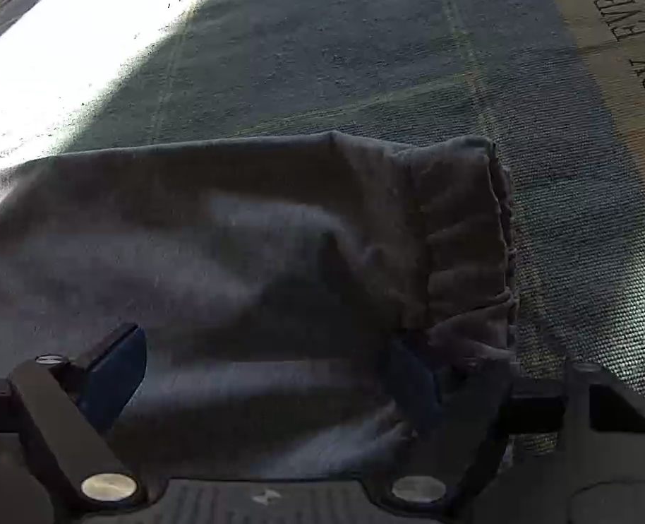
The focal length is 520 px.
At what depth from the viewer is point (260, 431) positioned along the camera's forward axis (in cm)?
16.0

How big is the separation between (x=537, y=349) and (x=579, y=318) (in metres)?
0.017

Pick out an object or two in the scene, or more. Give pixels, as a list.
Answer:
- gathered elastic band (466, 238)

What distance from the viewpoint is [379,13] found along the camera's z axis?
0.801 ft

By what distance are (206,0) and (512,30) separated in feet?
0.644

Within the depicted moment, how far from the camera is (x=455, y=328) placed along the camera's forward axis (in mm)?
133

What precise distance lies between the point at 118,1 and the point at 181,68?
153 mm

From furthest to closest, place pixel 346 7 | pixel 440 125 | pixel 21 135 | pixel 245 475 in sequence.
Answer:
pixel 21 135 > pixel 346 7 > pixel 440 125 > pixel 245 475

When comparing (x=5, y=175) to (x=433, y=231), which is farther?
(x=5, y=175)

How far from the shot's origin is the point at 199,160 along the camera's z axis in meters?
0.207

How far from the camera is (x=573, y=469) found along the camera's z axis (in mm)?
60

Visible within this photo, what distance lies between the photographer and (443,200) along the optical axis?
0.148 m

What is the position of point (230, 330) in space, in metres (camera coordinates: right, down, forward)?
(-0.031, 0.024, 0.177)

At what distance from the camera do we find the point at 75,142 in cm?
26.7

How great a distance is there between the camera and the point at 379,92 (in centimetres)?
21.7

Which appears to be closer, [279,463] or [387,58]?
[279,463]

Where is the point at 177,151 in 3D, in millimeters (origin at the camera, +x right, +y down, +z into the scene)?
(-61, -46, 212)

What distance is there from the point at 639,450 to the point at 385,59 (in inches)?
8.00
